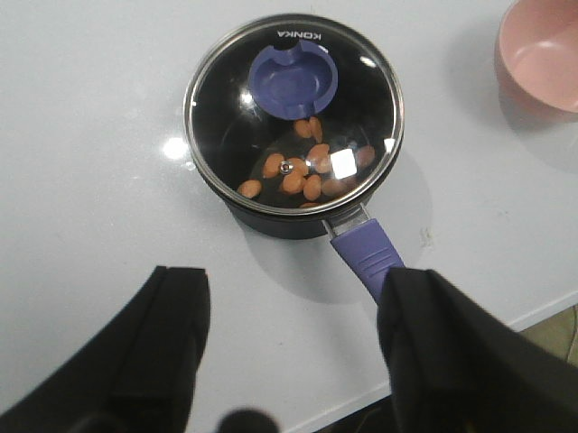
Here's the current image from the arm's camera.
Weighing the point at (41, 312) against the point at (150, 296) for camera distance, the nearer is the point at (150, 296).
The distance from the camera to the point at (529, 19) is 41.3 cm.
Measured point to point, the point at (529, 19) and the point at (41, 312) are 51.5 cm apart.
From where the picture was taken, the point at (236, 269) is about 40.0 cm away.
